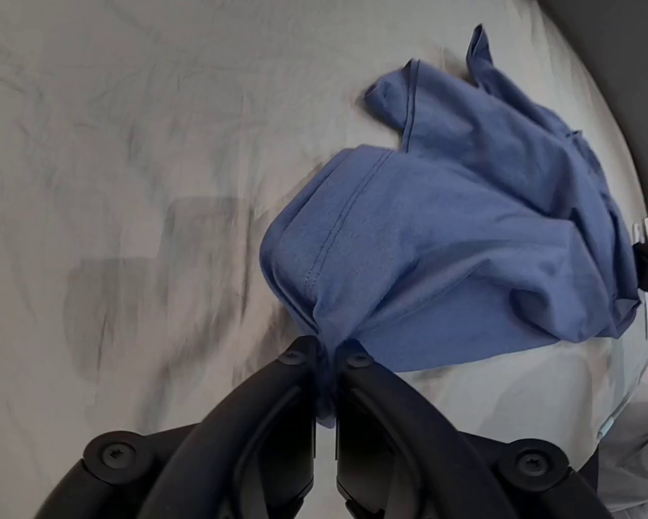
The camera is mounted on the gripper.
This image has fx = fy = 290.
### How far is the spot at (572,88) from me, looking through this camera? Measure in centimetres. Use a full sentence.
Seen from the camera, the spot at (572,88) lies at a depth of 41 centimetres.

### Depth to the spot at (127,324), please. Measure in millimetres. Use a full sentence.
The depth of the spot at (127,324) is 138 millimetres.

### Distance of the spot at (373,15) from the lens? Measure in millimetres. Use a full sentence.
From where the picture was taken, the spot at (373,15) is about 238 millimetres away.

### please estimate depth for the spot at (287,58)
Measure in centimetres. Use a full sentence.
The estimated depth of the spot at (287,58) from the camera is 19 centimetres.

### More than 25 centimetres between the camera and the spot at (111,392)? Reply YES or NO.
NO

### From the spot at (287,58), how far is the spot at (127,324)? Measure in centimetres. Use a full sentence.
The straight-line distance between the spot at (287,58) and the spot at (127,324) is 22 centimetres.

